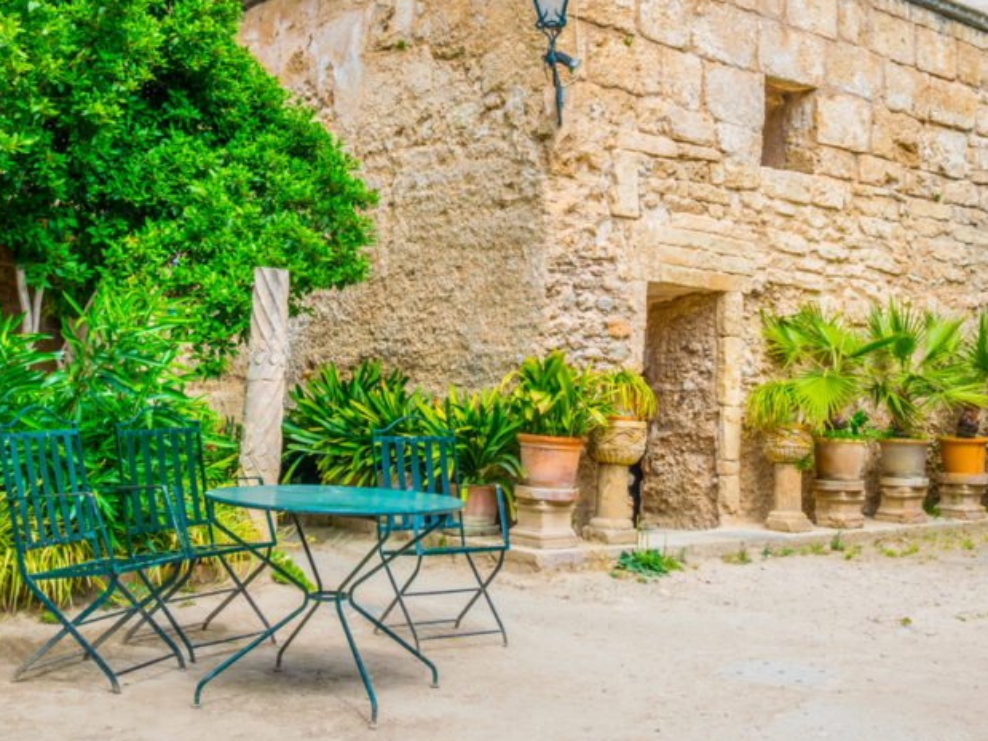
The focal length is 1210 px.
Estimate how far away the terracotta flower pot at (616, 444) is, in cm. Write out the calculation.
Edges: (591, 441), (647, 441)
Physical size ≈ 31.0 cm
Apparent size = 647 - 591 = 56 px
Depth = focal length · physical size / apparent size = 1210 · 31.0 / 56 = 669.8 cm
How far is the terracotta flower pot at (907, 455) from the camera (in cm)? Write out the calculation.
Edges: (879, 457), (927, 457)
Physical size ≈ 33.2 cm
Apparent size = 927 - 879 = 48 px
Depth = focal length · physical size / apparent size = 1210 · 33.2 / 48 = 836.9 cm
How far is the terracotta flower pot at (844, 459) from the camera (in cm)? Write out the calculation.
Edges: (814, 457), (868, 457)
Physical size ≈ 35.7 cm
Apparent size = 868 - 814 = 54 px
Depth = focal length · physical size / apparent size = 1210 · 35.7 / 54 = 799.9 cm
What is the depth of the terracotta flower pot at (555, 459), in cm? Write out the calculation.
Edges: (517, 439), (586, 439)
Physical size ≈ 36.8 cm
Apparent size = 586 - 517 = 69 px
Depth = focal length · physical size / apparent size = 1210 · 36.8 / 69 = 645.3 cm
